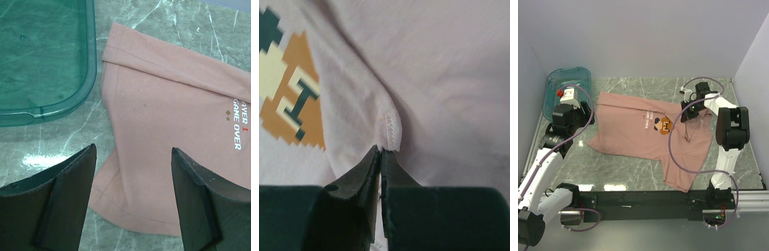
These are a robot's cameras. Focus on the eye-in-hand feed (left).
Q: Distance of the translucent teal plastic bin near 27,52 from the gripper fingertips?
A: 33.5 cm
